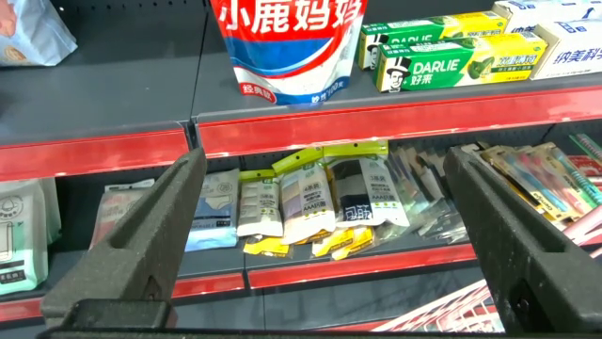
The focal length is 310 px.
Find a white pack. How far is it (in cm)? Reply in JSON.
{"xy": [260, 221], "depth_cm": 68.0}
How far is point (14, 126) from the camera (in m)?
0.329
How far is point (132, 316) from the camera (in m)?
0.062
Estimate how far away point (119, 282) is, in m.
0.070
